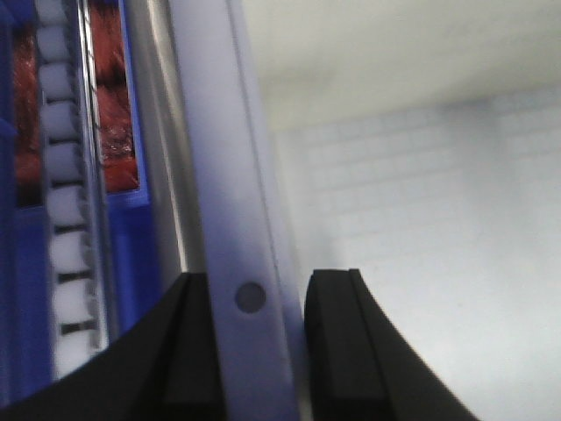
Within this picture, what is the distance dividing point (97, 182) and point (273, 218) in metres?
0.282

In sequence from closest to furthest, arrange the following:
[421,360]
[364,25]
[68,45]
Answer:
[421,360], [364,25], [68,45]

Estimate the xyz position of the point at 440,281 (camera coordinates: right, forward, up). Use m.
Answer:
(0.117, 0.301, -0.063)

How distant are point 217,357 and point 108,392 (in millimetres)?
23

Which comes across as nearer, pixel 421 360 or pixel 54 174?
pixel 421 360

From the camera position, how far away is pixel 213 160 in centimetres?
10.2

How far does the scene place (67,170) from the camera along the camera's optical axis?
0.339 m

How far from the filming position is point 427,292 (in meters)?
0.299

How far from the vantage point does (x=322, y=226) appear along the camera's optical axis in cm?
31.0

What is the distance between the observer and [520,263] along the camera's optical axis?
0.999ft

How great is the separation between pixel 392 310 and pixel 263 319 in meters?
0.229

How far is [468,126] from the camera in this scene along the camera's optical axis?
33.0 cm

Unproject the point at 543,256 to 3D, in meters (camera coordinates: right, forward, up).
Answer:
(0.190, 0.307, -0.046)

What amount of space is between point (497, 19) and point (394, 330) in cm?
21.7

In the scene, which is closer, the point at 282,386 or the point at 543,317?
the point at 282,386

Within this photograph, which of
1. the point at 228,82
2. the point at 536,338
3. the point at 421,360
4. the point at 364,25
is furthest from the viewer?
the point at 536,338

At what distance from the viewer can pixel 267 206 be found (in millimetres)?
100

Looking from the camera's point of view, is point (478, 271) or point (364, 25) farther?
point (478, 271)

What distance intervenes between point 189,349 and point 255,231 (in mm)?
27

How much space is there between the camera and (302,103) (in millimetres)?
292

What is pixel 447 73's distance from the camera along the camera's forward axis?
28.1 centimetres

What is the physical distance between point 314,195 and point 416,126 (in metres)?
0.094

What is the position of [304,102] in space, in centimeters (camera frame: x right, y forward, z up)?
(2.3, 29.0, 5.9)
